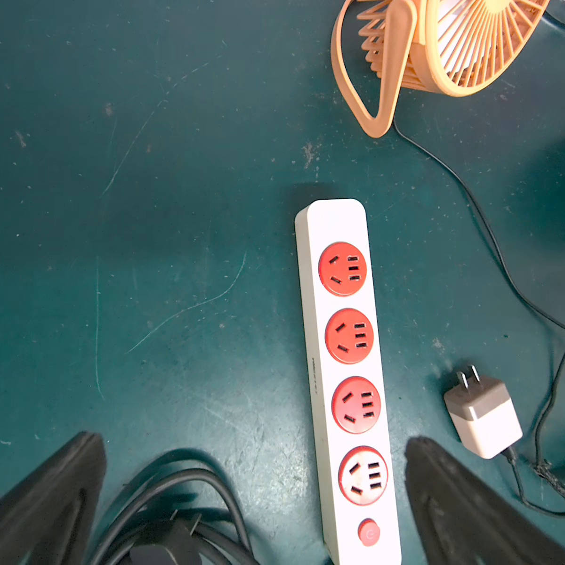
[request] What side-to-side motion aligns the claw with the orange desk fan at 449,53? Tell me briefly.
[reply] 12.4 cm to the right, roughly.
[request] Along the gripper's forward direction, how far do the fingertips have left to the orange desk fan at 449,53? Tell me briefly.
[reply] About 17.7 cm.
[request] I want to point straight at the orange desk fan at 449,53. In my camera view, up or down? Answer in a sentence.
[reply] Shift up.
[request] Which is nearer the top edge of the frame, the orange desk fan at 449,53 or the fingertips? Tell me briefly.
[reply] The orange desk fan at 449,53 is nearer the top of the frame than the fingertips.
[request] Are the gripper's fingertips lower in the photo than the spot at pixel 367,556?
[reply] No.
